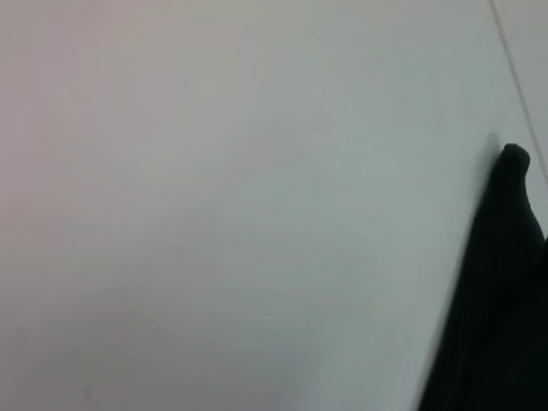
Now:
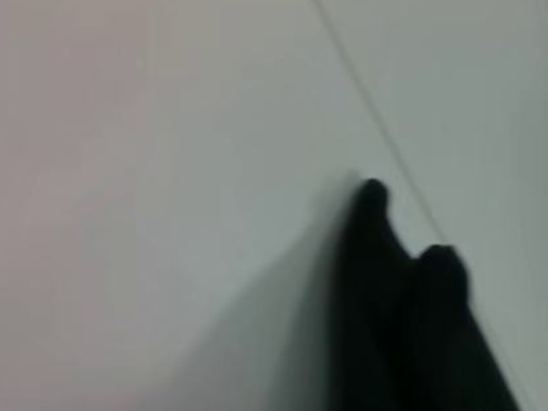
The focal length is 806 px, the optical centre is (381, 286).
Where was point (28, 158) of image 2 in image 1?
out of view
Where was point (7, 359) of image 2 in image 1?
out of view
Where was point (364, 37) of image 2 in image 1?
out of view
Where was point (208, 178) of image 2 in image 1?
out of view
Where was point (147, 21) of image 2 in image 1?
out of view
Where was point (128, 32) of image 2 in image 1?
out of view
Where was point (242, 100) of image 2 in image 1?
out of view
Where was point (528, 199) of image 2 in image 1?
out of view
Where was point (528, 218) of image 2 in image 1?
out of view
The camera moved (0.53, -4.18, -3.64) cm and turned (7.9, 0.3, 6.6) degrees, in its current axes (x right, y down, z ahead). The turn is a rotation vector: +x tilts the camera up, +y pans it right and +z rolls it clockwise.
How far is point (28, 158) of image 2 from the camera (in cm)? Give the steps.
Same point in image 1: out of view, so can't triangulate
Depth ≈ 17.7 cm
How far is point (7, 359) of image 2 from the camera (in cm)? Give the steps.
Same point in image 1: out of view, so can't triangulate
Depth ≈ 15.7 cm
